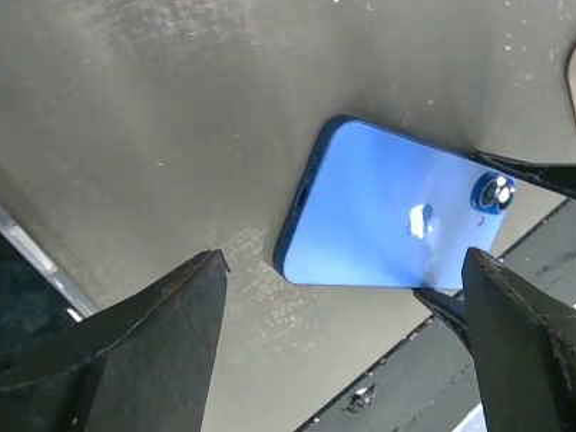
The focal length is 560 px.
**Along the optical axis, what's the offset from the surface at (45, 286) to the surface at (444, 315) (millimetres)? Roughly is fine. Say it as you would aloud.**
Ninety-eight millimetres.

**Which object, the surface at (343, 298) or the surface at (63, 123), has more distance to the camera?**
The surface at (343, 298).

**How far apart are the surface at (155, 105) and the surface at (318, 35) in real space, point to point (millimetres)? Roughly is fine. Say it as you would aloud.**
Sixty-three millimetres.

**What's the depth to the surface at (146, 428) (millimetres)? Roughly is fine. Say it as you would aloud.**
Ninety-six millimetres.

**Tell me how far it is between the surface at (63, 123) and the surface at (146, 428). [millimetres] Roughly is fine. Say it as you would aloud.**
Ninety-four millimetres.

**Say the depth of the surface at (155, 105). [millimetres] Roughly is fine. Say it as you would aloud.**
One hundred seventy millimetres.

